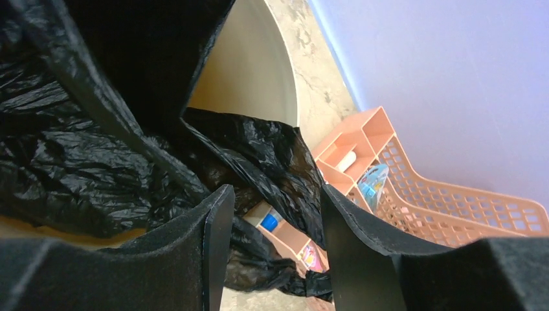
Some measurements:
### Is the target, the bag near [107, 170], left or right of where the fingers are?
left

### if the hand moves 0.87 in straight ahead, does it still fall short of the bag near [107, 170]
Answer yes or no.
yes

